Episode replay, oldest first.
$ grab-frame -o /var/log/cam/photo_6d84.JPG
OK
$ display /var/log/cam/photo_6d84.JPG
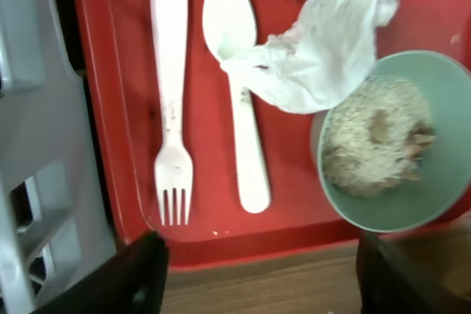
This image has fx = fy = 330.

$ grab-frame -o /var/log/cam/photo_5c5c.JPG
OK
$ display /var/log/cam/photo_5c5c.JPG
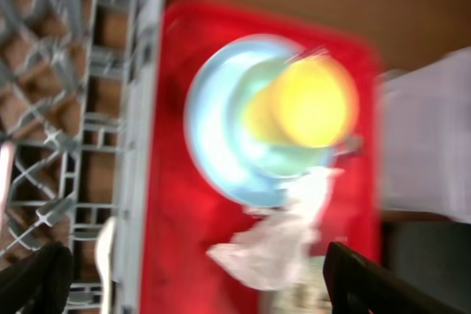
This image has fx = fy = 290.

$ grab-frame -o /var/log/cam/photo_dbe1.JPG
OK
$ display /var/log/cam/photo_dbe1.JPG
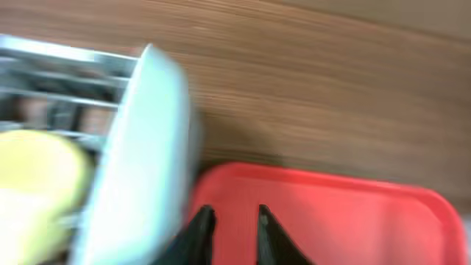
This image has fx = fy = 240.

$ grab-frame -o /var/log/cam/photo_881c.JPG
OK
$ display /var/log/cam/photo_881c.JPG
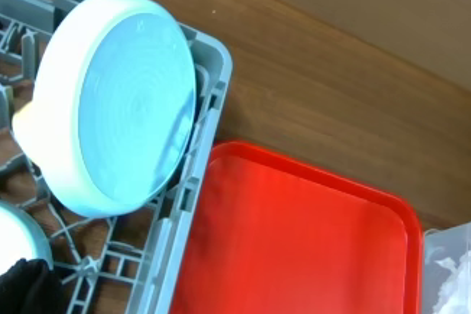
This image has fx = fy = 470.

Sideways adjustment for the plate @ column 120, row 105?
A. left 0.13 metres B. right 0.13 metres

A

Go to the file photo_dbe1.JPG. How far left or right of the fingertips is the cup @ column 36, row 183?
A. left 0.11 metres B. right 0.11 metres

A

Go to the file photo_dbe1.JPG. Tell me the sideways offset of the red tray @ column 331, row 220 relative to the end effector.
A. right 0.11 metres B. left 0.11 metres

A

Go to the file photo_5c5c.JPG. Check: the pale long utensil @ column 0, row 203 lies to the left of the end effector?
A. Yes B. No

A

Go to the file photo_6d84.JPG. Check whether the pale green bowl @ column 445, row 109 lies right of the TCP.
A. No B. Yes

B

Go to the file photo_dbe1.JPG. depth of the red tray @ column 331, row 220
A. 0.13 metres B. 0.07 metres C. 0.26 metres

C

